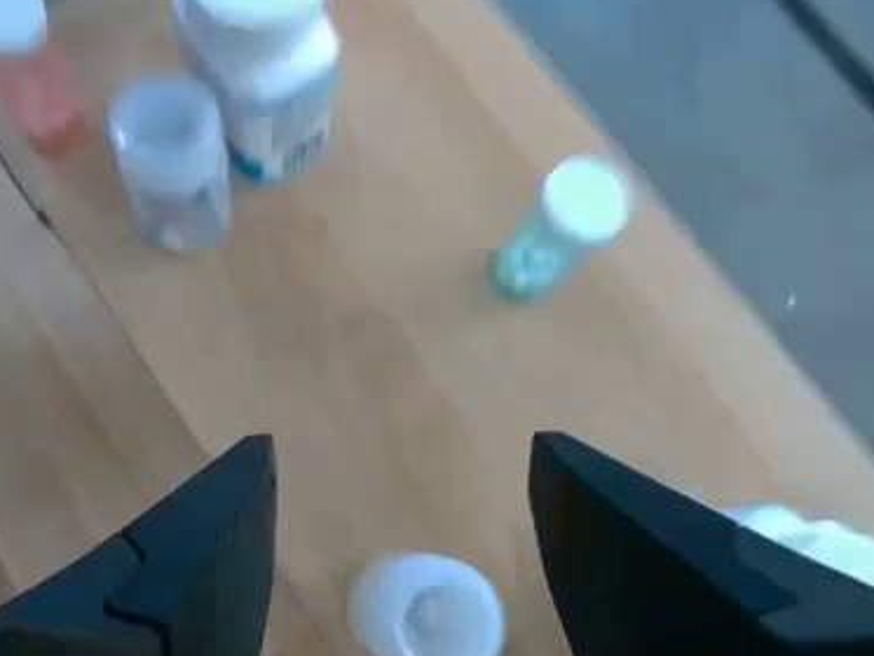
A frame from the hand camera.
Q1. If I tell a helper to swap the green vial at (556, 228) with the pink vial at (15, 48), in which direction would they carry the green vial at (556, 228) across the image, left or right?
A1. left

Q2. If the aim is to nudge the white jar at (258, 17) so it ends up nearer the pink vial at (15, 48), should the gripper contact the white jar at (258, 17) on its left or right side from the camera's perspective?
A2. right

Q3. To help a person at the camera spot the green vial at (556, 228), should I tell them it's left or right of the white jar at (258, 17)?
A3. right

